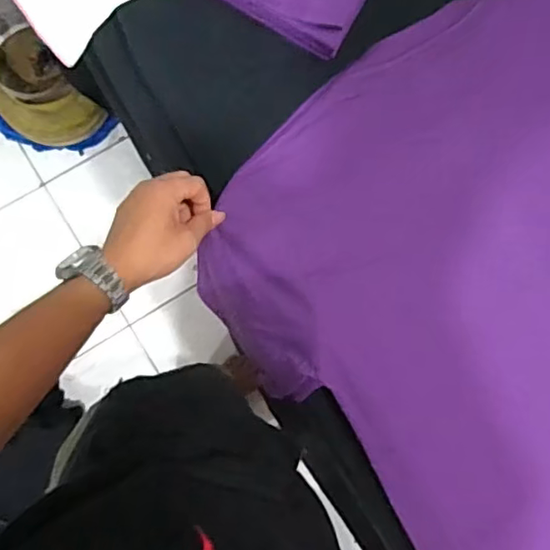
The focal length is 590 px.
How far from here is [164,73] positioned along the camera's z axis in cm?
61.5

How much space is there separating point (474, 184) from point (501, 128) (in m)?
0.070

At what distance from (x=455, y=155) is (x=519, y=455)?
1.083 feet

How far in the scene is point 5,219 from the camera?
4.519 ft

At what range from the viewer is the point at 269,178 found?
0.575 m

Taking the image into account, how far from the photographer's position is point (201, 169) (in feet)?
2.128

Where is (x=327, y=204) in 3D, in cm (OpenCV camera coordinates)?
(5.3, -7.2, 58.8)

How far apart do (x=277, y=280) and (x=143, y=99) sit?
0.844 feet

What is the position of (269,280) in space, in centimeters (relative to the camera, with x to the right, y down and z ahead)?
(-0.5, 0.3, 59.4)

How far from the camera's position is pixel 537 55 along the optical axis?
640mm

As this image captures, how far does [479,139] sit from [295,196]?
22.7 cm

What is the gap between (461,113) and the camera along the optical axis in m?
0.638

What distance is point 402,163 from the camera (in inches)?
24.43

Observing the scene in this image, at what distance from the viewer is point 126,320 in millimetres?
1353

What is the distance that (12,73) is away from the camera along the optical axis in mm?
1181

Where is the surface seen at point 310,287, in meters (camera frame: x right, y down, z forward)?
(0.036, 0.011, 0.586)

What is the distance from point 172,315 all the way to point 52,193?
412 millimetres

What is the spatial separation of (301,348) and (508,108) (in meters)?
0.349
